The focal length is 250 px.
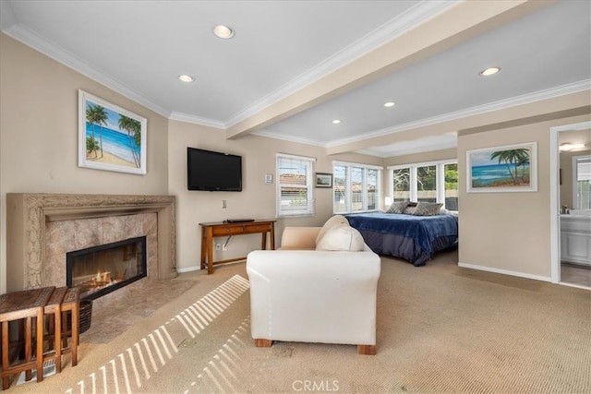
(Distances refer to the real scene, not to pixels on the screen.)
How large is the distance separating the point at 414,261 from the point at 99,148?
4526 millimetres

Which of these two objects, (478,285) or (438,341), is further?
(478,285)

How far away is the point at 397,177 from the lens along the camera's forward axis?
276 inches

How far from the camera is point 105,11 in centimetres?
167

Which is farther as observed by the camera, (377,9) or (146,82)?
(146,82)

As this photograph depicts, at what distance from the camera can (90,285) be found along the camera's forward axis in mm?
2533

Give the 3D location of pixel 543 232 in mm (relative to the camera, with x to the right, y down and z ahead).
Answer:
(3249, 460, 3256)

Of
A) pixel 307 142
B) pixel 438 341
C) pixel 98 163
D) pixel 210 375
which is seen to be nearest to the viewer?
pixel 210 375

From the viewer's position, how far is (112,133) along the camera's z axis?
2707mm

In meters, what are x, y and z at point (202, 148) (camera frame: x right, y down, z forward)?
(-1.46, -0.77, 3.92)

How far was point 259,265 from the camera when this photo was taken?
5.69 ft

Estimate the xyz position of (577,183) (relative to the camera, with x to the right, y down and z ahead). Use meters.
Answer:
(4.91, -0.24, 4.33)

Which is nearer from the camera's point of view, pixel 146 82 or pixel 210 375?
pixel 210 375

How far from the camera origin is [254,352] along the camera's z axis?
5.93ft

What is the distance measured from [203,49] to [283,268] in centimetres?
192

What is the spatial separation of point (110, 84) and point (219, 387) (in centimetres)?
302

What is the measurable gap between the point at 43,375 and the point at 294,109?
291 cm

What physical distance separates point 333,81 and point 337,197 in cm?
391

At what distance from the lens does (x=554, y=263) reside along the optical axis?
3.18 m

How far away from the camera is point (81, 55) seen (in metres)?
2.21

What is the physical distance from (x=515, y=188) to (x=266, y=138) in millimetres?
3943

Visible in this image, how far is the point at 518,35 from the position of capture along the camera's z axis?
73.7 inches

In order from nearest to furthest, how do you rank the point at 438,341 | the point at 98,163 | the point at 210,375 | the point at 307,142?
the point at 210,375 → the point at 438,341 → the point at 98,163 → the point at 307,142
